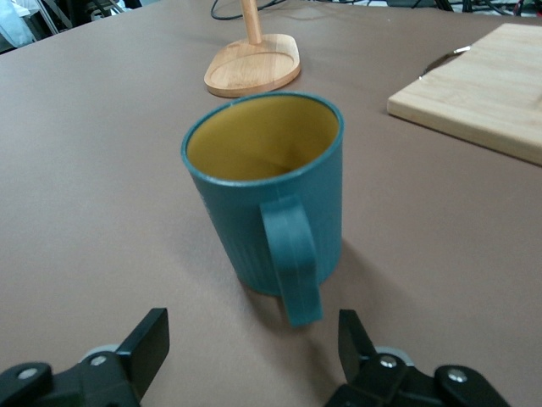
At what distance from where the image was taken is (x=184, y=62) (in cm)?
56.3

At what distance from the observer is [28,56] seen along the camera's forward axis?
31.21 inches

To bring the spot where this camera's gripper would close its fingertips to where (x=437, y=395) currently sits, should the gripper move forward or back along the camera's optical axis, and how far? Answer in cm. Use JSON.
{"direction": "back", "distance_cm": 6.6}

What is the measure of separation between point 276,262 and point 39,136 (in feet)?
1.503

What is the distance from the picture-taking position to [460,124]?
0.283 m

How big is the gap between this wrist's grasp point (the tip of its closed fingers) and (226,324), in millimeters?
39

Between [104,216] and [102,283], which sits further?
[104,216]

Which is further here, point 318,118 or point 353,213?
point 353,213

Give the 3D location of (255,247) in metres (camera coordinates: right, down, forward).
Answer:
(-0.009, 0.020, 0.166)

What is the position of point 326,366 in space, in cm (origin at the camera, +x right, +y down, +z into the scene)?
(2.8, 8.3, 17.1)

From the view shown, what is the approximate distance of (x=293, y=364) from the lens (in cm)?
17.5

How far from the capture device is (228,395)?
168mm

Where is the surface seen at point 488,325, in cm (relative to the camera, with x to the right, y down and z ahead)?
(11.4, 6.2, 17.2)

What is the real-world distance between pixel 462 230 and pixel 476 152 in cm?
9.3

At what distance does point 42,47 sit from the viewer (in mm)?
839

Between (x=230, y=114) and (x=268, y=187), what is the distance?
77 millimetres

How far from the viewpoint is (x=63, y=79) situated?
0.612 m

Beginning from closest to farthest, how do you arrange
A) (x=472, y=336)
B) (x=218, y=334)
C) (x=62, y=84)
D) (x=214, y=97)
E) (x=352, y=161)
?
(x=472, y=336) < (x=218, y=334) < (x=352, y=161) < (x=214, y=97) < (x=62, y=84)

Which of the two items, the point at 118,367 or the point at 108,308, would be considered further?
the point at 108,308

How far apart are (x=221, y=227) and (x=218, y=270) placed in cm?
6.9

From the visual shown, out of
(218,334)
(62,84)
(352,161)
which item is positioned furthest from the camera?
(62,84)

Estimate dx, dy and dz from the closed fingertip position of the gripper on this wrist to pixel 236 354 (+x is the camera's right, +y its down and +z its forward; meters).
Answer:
(-0.010, 0.020, 0.019)

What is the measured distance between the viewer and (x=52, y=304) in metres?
0.230

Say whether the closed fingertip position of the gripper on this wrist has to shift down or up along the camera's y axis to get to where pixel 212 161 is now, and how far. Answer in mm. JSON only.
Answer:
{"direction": "up", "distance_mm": 89}

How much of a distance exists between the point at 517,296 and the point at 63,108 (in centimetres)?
59.7

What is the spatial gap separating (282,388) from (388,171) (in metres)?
0.186

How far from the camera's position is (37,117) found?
49.4cm
